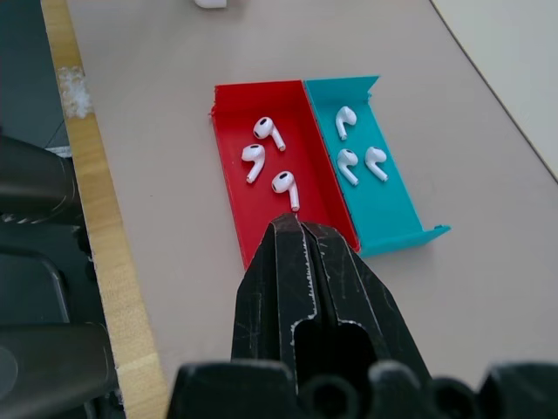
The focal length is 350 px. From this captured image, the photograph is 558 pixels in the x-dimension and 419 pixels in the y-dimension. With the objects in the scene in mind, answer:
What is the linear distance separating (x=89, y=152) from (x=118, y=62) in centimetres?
9.3

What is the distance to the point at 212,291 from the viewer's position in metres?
0.234

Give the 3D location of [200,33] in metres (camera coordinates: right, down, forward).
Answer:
(-0.070, -0.168, 0.329)

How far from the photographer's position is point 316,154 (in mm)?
272

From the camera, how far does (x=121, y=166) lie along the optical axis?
0.855 feet

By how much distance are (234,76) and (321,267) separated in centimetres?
28.1

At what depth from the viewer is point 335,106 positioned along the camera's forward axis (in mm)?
315

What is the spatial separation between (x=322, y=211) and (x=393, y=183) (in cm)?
7.3

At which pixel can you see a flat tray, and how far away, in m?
(327,92), 0.303 m

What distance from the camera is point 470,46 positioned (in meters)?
0.389

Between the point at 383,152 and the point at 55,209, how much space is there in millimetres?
423

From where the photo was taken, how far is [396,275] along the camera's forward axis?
25.8 cm

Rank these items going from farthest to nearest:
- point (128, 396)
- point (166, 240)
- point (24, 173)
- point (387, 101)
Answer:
point (24, 173) → point (387, 101) → point (166, 240) → point (128, 396)

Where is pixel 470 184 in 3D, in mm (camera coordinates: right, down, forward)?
(178, -21, 306)

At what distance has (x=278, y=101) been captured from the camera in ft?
0.962

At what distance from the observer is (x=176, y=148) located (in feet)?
0.899

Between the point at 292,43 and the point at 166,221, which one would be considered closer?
the point at 166,221

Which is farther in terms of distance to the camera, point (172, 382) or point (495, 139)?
point (495, 139)
